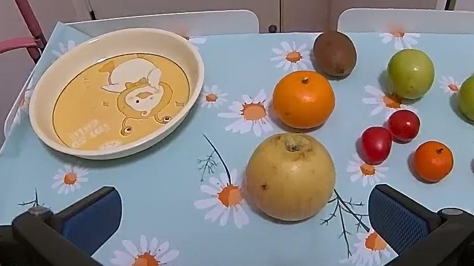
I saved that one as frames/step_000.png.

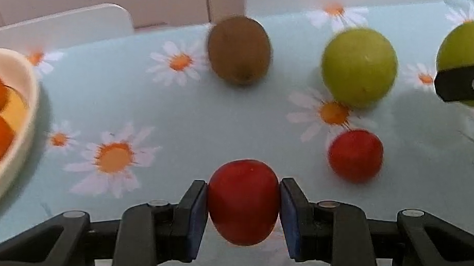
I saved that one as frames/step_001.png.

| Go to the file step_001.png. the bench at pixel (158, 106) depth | 0.283 m |
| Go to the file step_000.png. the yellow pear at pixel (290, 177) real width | 0.073 m |
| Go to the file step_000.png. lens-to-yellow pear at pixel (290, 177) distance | 0.284 m |
